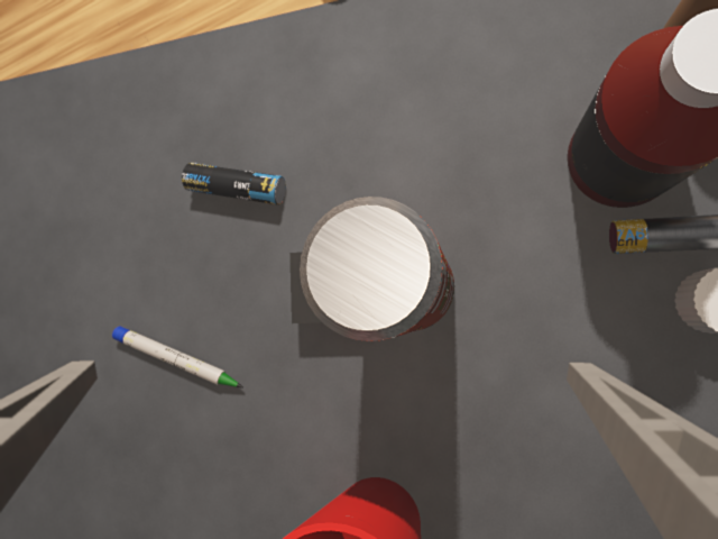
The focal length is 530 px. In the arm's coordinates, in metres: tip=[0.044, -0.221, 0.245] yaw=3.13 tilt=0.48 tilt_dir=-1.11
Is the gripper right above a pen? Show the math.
Pen: pixel (174, 357)
Spot straight below the gripper: (425, 334)
Error right in the image ≈ -0.160 m
Error up in the image ≈ -0.017 m
Image right, in the arm's axes = (cos(yaw), sin(yaw)) = (cos(3.13), sin(3.13)) = (-1.000, 0.012)
Image up, in the arm's axes = (-sin(yaw), cos(yaw)) = (-0.012, -1.000)
Move = error right × image right + error up × image up = -0.160 × (-1.000, 0.012) + (-0.017) × (-0.012, -1.000) = (0.160, 0.015) m
Goal = tip + move = (0.044, -0.221) + (0.160, 0.015) = (0.204, -0.206) m
Length of the move = √(0.160² + 0.015²) = 0.161 m
Lined up (within 0.02 m)? 0.161 ≥ 0.02, so no
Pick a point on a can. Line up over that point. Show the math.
Can: pixel (375, 271)
Spot straight below the gripper: (425, 334)
Error right in the image ≈ -0.006 m
Error up in the image ≈ 0.027 m
Image right, in the arm's axes = (cos(yaw), sin(yaw)) = (cos(3.13), sin(3.13)) = (-1.000, 0.012)
Image up, in the arm's axes = (-sin(yaw), cos(yaw)) = (-0.012, -1.000)
Move = error right × image right + error up × image up = -0.006 × (-1.000, 0.012) + 0.027 × (-0.012, -1.000) = (0.006, -0.027) m
Goal = tip + move = (0.044, -0.221) + (0.006, -0.027) = (0.050, -0.248) m
Length of the move = √(0.006² + (-0.027)²) = 0.028 m
Lined up before the move (within 0.02 m)? 0.028 ≥ 0.02, so no
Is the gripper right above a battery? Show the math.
Battery: pixel (664, 234)
Spot straight below the gripper: (425, 334)
Error right in the image ≈ 0.126 m
Error up in the image ≈ 0.054 m
Image right, in the arm's axes = (cos(yaw), sin(yaw)) = (cos(3.13), sin(3.13)) = (-1.000, 0.012)
Image up, in the arm's axes = (-sin(yaw), cos(yaw)) = (-0.012, -1.000)
Move = error right × image right + error up × image up = 0.126 × (-1.000, 0.012) + 0.054 × (-0.012, -1.000) = (-0.127, -0.052) m
Goal = tip + move = (0.044, -0.221) + (-0.127, -0.052) = (-0.083, -0.273) m
Length of the move = √((-0.127)² + (-0.052)²) = 0.137 m
Lined up (within 0.02 m)? 0.137 ≥ 0.02, so no
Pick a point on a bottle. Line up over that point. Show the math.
Bottle: pixel (651, 117)
Spot straight below the gripper: (425, 334)
Error right in the image ≈ 0.097 m
Error up in the image ≈ 0.089 m
Image right, in the arm's axes = (cos(yaw), sin(yaw)) = (cos(3.13), sin(3.13)) = (-1.000, 0.012)
Image up, in the arm's axes = (-sin(yaw), cos(yaw)) = (-0.012, -1.000)
Move = error right × image right + error up × image up = 0.097 × (-1.000, 0.012) + 0.089 × (-0.012, -1.000) = (-0.098, -0.088) m
Goal = tip + move = (0.044, -0.221) + (-0.098, -0.088) = (-0.054, -0.309) m
Length of the move = √((-0.098)² + (-0.088)²) = 0.132 m
Lined up before the move (within 0.02 m)? 0.132 ≥ 0.02, so no
